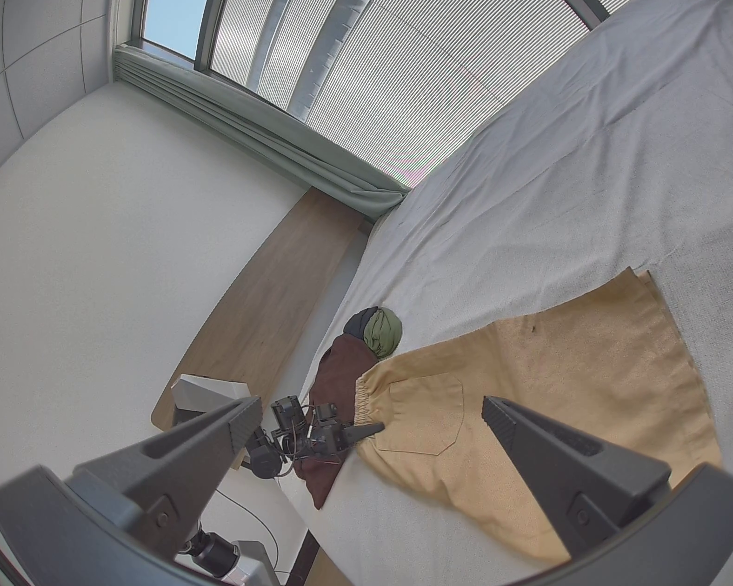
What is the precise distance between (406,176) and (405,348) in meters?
1.103

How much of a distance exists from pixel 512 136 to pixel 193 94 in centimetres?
173.7

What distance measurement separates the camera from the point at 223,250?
3.457 feet

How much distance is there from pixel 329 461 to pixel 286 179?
1.468 meters

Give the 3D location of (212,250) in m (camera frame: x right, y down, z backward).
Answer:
(-0.740, -0.196, -1.029)

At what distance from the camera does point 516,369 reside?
0.773 feet

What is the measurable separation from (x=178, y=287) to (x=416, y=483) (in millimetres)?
1134

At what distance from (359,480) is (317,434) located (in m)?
0.127

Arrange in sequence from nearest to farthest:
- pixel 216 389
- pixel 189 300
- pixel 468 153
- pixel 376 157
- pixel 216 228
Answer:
pixel 216 389, pixel 468 153, pixel 189 300, pixel 216 228, pixel 376 157

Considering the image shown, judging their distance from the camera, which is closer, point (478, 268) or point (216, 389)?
point (216, 389)

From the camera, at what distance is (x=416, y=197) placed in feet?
3.606

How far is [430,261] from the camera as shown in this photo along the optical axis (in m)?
0.622

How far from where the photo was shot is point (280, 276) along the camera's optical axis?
113.5 centimetres

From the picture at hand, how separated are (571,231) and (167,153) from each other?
1818 mm

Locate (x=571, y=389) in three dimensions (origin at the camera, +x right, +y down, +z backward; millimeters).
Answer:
(208, 102, -190)

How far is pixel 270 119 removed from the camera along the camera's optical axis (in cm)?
109.0

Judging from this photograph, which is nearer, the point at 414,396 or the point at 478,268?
the point at 414,396

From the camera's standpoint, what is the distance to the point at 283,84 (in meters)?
1.019

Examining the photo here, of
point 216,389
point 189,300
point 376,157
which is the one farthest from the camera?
point 376,157

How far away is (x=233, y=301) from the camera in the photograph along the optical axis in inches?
38.92

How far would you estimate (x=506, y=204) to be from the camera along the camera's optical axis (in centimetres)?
45.1

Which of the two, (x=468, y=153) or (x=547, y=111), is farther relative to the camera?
(x=468, y=153)

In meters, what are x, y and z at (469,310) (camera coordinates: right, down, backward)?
(0.180, 0.033, -0.404)
